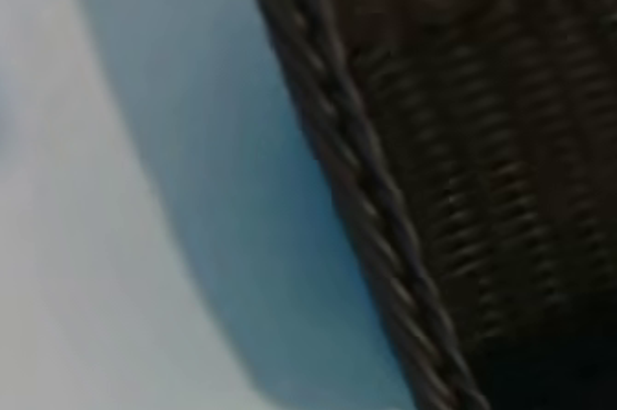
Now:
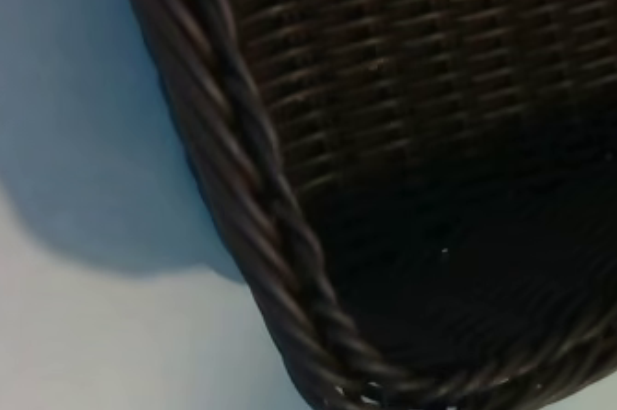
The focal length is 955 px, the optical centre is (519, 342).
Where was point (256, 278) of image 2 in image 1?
out of view
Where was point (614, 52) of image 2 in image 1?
out of view
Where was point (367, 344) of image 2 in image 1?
out of view
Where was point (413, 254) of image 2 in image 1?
[570, 388]
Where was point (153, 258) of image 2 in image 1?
[361, 407]
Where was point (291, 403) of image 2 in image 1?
out of view
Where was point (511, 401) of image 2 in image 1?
out of view
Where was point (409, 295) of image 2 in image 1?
out of view
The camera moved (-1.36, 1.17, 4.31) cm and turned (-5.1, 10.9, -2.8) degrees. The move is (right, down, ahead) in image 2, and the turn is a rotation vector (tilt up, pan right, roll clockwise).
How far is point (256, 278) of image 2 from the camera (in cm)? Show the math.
Same point in image 1: out of view, so can't triangulate
Depth by eye ≈ 18.4 cm
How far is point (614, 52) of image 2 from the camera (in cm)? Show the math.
Same point in image 1: out of view, so can't triangulate
Depth by eye ≈ 30.8 cm
